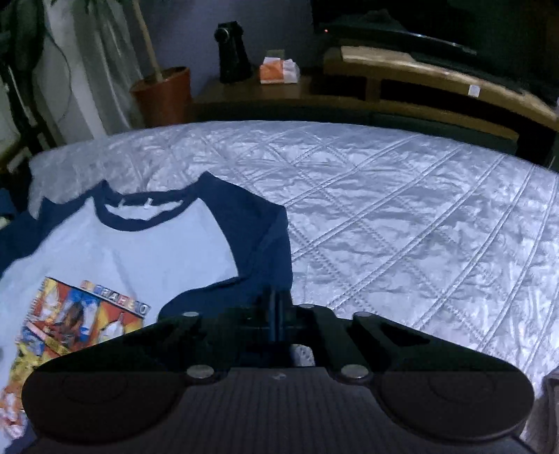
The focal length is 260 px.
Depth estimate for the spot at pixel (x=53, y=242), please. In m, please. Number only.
0.240
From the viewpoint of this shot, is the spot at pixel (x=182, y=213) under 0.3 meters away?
Yes
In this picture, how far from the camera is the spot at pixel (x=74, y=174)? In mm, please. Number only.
338
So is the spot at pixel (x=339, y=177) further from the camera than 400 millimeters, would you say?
No
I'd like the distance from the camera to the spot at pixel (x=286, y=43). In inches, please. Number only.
37.2
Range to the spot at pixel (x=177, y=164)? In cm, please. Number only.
29.5
